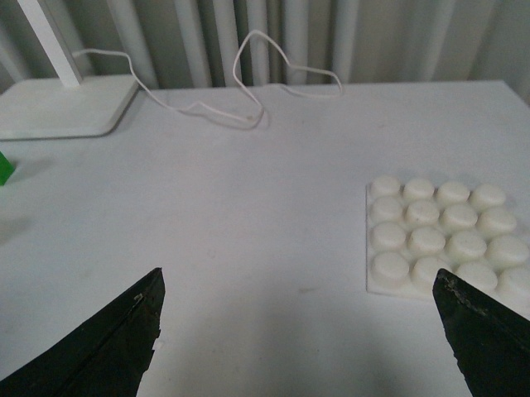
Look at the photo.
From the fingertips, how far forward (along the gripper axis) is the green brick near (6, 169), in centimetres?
About 28.0 cm.
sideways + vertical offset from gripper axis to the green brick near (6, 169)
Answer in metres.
Left 0.318 m and down 0.091 m.
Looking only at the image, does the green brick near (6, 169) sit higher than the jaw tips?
Yes.
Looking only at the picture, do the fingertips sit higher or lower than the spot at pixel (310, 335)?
Higher.
